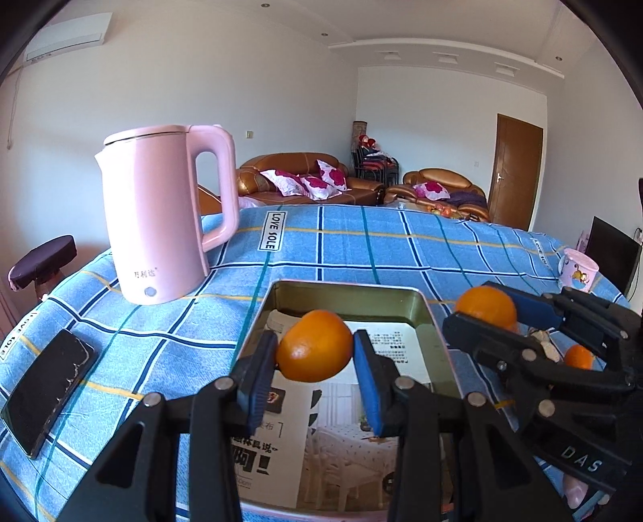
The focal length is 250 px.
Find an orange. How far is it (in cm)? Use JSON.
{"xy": [316, 348], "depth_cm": 10.3}
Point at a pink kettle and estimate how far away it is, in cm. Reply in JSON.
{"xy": [159, 241], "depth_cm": 24.4}
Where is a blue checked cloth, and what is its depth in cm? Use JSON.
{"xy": [170, 348], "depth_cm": 19.5}
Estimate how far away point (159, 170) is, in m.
0.214
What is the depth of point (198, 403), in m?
0.065
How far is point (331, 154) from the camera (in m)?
3.590
